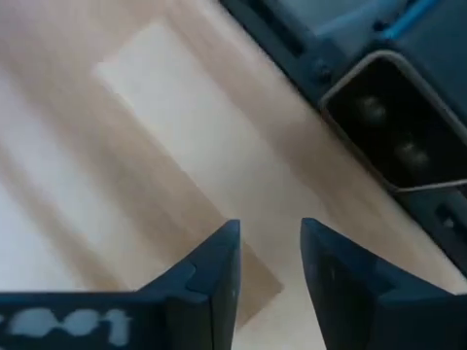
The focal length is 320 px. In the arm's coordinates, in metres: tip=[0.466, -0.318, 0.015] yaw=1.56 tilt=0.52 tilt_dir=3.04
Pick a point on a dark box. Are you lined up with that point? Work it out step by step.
Dark box: pixel (410, 136)
Spot straight below the gripper: (270, 233)
Offset right in the image ≈ 0.034 m
Offset up in the image ≈ 0.026 m
Image right, in the arm's axes = (cos(yaw), sin(yaw)) = (cos(1.56), sin(1.56)) = (0.011, 1.000)
Image up, in the arm's axes = (-sin(yaw), cos(yaw)) = (-1.000, 0.011)
Move = offset right × image right + offset up × image up = 0.034 × (0.011, 1.000) + 0.026 × (-1.000, 0.011) = (-0.026, 0.034) m
New position = tip + move = (0.466, -0.318) + (-0.026, 0.034) = (0.440, -0.284) m
Length of the move = √((-0.026)² + 0.034²) = 0.043 m
Lined up (within 0.02 m)? 0.043 ≥ 0.02, so no
